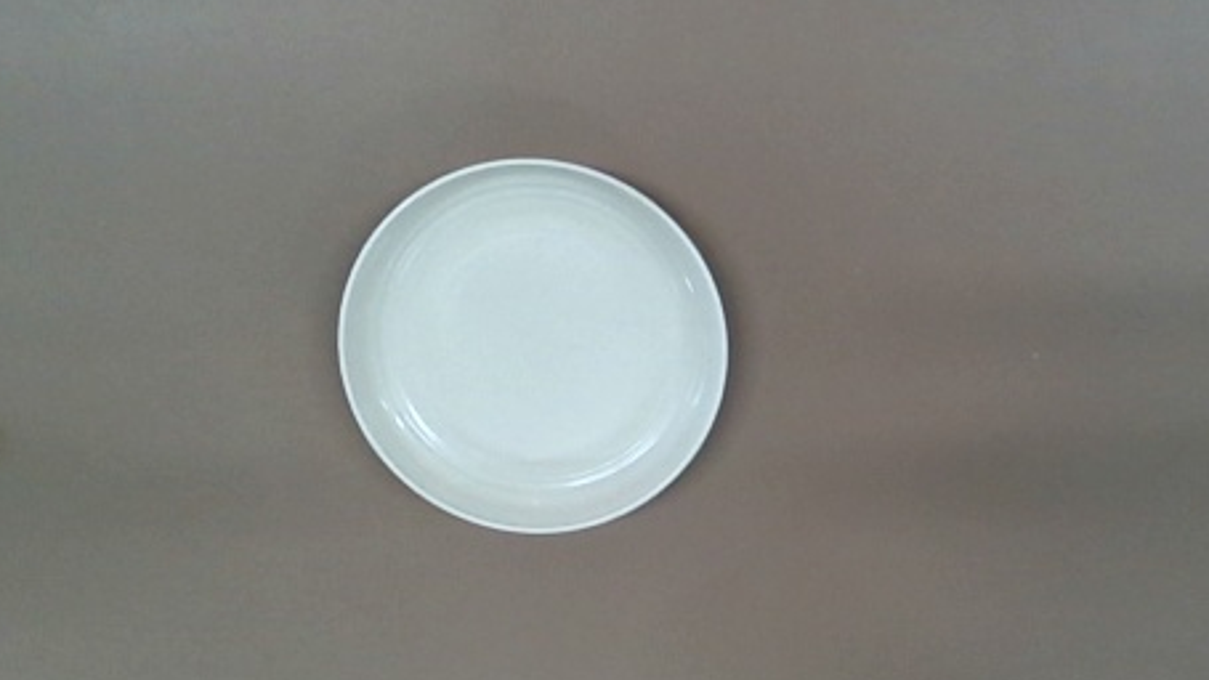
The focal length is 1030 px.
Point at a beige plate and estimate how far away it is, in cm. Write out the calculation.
Position in the image: (535, 343)
Endpoints: (338, 346), (729, 346)
Apparent span = 729 - 338 = 391 px
True span ~ 20.1 cm
Distance = focal length * true span / apparent span = 1030 * 20.1 / 391 = 52.9 cm
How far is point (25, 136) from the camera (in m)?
0.52
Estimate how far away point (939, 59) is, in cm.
51.3
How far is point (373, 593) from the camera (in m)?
0.59
